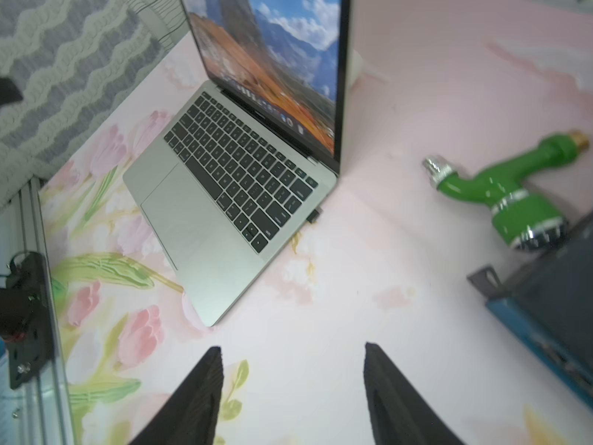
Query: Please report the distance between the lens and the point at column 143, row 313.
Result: Looks like 0.320 metres.
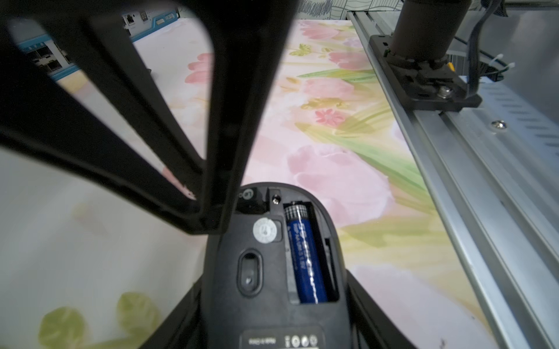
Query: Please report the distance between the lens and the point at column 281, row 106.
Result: Looks like 0.205 metres.
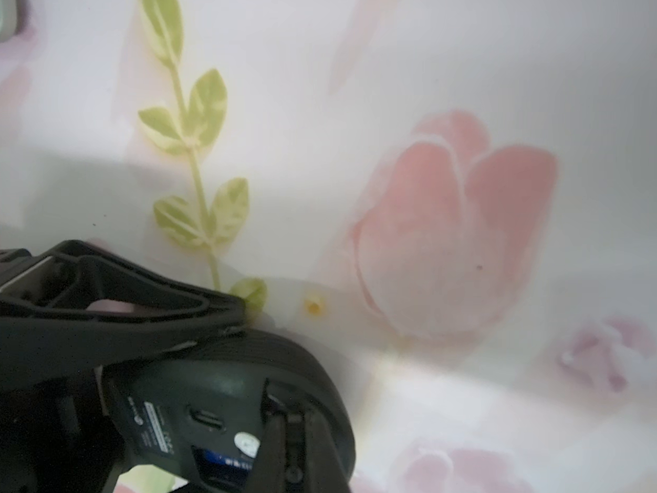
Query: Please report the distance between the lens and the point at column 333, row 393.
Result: Looks like 0.110 metres.
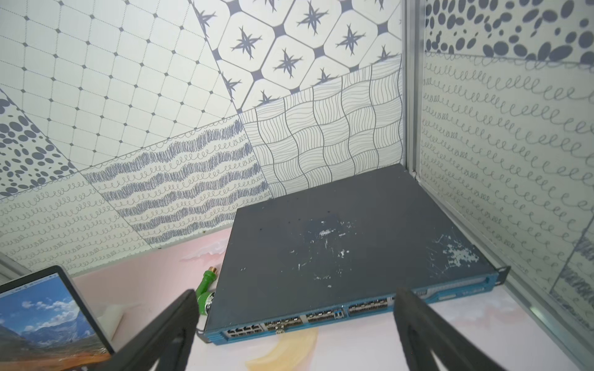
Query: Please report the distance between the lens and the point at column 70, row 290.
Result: Looks like 0.323 metres.
